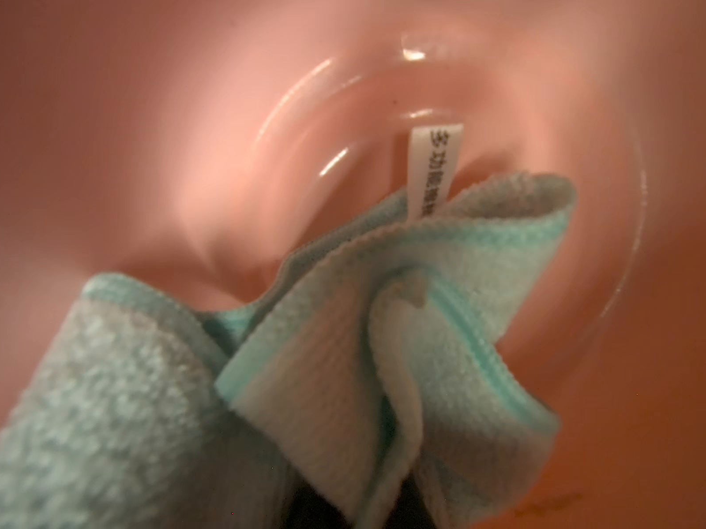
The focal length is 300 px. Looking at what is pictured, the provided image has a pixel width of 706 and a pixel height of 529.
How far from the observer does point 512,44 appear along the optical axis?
7.7 cm

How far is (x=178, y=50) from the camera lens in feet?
0.197

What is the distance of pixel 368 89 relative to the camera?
3.35 inches

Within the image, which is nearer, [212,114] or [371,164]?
[212,114]

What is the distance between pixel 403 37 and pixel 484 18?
0.021m

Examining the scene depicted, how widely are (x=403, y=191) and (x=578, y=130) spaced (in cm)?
5.3

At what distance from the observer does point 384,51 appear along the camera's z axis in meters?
0.080

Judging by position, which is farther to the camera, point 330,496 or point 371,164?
point 371,164

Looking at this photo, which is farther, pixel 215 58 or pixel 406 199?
pixel 406 199

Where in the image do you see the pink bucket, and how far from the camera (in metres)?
(72, 115), 0.056 metres

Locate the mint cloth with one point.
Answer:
(345, 344)

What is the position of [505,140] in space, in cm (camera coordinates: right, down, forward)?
(4.5, -3.4, 8.5)

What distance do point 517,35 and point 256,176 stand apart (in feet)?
0.261

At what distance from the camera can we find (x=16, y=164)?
5.5 centimetres

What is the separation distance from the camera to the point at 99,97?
0.186ft

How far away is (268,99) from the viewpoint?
7.7 cm

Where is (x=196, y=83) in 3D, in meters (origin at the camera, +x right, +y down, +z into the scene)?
(-0.035, -0.037, 0.066)

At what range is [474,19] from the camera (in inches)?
2.95

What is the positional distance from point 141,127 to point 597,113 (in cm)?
11.7
